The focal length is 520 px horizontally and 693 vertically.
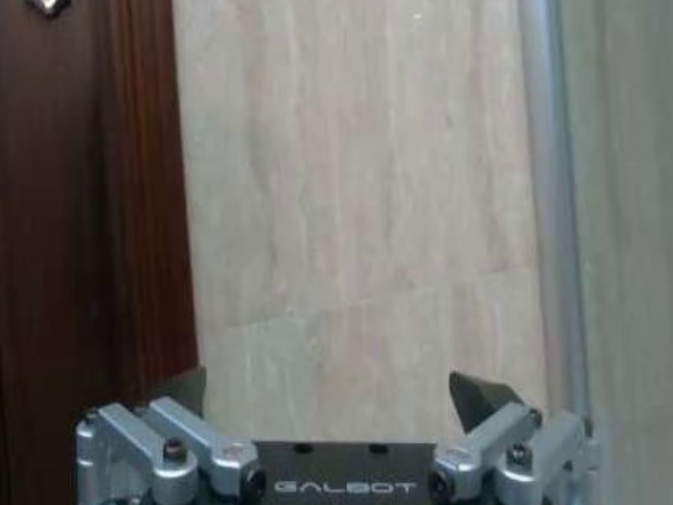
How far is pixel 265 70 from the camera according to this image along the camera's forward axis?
57.3cm

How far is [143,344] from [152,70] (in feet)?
0.68

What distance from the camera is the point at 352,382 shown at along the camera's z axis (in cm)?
62.5

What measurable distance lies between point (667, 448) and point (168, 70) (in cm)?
84.9

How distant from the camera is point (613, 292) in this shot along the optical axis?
2.598ft

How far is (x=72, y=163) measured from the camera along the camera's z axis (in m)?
0.57

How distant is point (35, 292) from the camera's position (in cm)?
55.8

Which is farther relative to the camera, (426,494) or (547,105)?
(547,105)

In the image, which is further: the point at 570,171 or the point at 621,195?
the point at 621,195

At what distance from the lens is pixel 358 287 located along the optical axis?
0.63 m

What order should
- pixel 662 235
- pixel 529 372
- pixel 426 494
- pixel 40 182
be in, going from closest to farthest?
pixel 426 494 → pixel 40 182 → pixel 529 372 → pixel 662 235

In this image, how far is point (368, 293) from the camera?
63.2 centimetres

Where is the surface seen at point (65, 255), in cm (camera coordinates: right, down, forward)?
(-30.6, 0.2, 56.8)

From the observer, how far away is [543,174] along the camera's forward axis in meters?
0.73

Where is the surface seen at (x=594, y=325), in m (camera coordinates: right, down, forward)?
(0.362, 0.075, 0.758)

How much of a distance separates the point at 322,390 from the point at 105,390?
9.84 inches

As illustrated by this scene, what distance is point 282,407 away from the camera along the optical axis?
0.59 meters

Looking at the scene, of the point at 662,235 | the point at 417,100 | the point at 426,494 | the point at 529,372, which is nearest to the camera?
the point at 426,494

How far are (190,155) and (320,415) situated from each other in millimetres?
265

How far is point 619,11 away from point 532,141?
0.25 m

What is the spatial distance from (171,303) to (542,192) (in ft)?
1.67

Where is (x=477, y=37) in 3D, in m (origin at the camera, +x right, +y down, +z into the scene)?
(0.189, -0.219, 0.701)

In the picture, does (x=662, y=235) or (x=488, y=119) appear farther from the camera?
(x=662, y=235)
